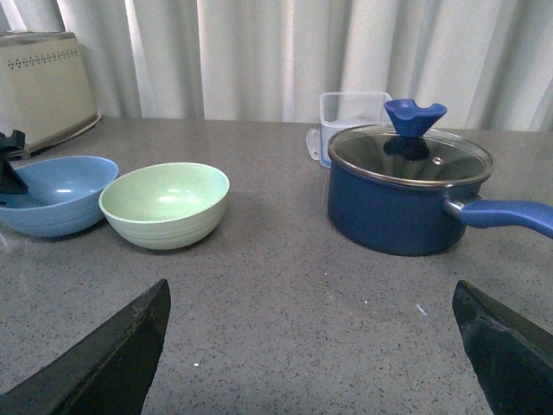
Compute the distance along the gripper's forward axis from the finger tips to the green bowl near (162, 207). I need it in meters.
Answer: 0.296 meters
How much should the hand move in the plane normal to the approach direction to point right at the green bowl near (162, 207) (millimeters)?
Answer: 152 millimeters to the left, 139 millimeters down
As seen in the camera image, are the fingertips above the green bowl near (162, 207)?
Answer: no
